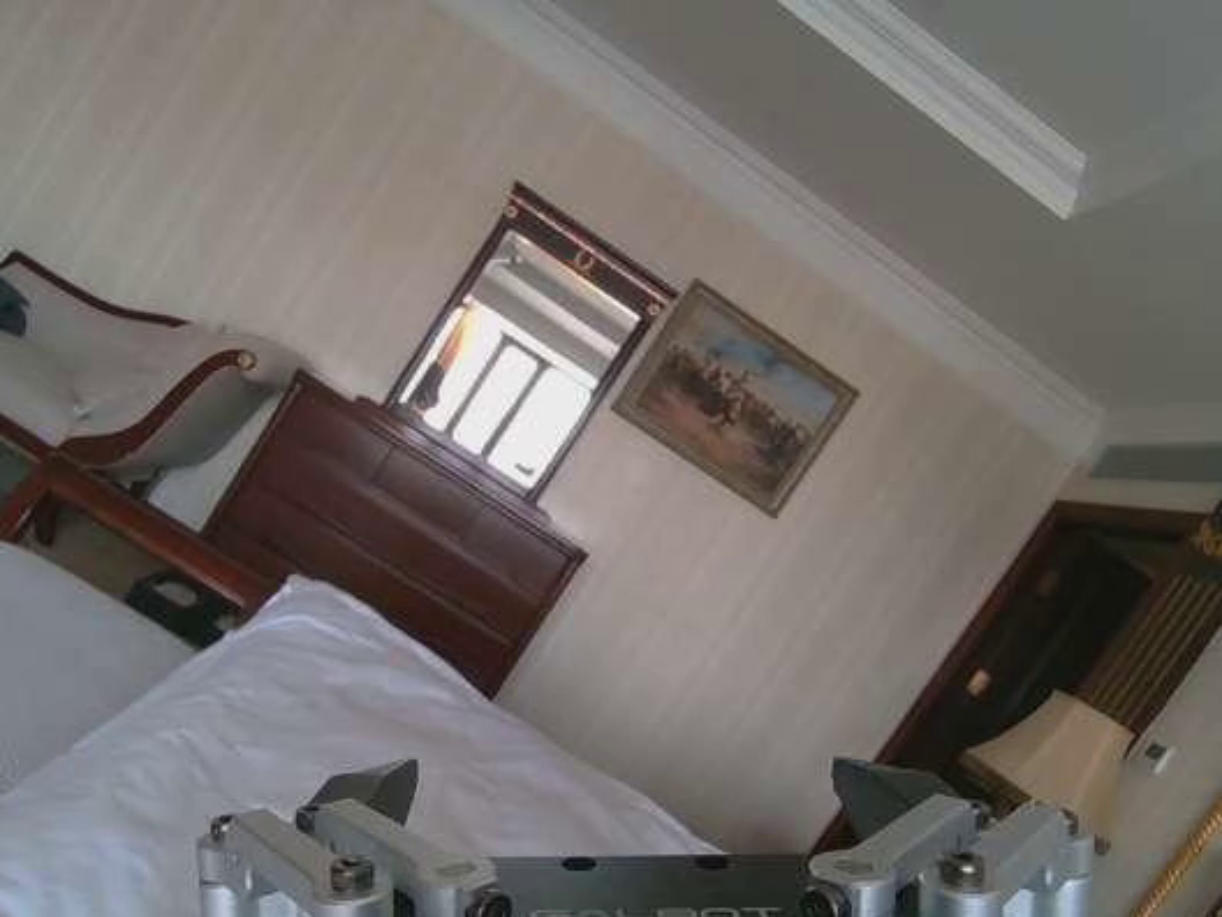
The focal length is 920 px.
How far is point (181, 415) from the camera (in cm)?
277.6
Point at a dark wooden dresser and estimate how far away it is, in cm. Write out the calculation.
Location: (350, 499)
Edges: (255, 451), (540, 619)
Span in the image = sqrt((540 - 255)^2 + (619 - 451)^2) = 331 px
Physical span ≈ 110.6 cm
Distance = focal length * physical span / span in the image = 920 * 110.6 / 331 = 307.4 cm
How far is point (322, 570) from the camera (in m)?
3.095
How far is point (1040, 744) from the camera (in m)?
2.450
